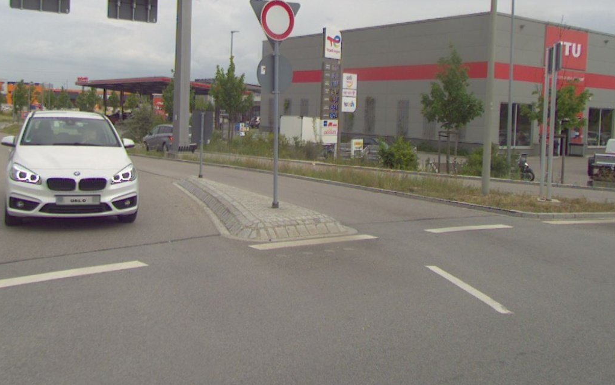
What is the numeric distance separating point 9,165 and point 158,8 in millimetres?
19757

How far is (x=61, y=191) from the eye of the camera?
22.9 ft

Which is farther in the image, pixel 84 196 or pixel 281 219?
pixel 281 219

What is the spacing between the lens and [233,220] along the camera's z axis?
327 inches

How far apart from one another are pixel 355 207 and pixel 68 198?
5244mm

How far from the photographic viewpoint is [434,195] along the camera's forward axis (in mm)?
12893

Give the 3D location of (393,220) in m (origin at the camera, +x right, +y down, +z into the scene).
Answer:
(1.29, 0.39, 9.54)

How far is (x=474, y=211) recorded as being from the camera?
10.9m

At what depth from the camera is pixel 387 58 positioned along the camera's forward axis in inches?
1801

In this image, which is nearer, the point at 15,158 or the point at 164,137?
the point at 15,158

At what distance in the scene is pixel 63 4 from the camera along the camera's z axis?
75.2 ft

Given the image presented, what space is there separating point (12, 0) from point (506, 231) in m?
20.8

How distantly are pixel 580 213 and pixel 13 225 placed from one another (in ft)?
30.1

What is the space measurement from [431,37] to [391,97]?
532 centimetres

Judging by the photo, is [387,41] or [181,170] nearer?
[181,170]

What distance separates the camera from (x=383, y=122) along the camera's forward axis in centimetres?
4657

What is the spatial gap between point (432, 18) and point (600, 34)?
13.7 metres

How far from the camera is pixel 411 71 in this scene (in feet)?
145

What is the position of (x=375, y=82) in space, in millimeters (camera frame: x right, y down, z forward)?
(5226, -8215, 46818)

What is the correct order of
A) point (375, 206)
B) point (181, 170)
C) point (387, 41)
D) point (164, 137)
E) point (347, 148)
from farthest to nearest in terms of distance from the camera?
point (387, 41) > point (164, 137) > point (347, 148) > point (181, 170) > point (375, 206)

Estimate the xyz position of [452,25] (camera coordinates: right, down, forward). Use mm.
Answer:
(9723, -10870, 41207)

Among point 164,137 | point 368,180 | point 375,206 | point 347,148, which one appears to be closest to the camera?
point 375,206

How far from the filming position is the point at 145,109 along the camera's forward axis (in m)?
43.7
